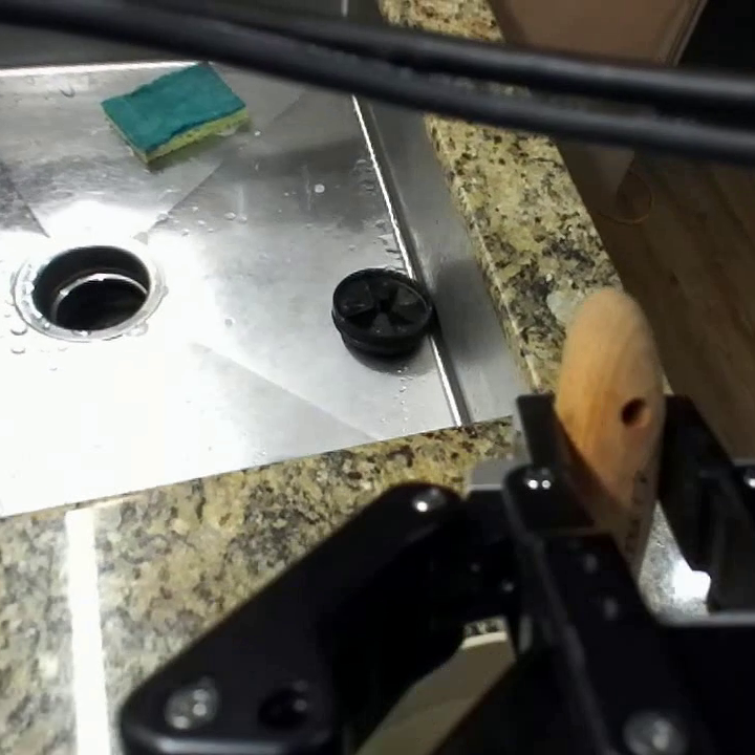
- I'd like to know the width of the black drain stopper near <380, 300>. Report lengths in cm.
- About 8.4 centimeters.
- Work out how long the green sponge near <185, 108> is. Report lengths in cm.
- About 11.2 centimeters.
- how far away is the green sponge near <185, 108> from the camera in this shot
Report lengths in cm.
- About 72.4 centimeters.
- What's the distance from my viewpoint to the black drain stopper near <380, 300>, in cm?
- About 65.3 centimeters.
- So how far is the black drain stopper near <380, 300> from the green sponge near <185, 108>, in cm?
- About 27.8 centimeters.
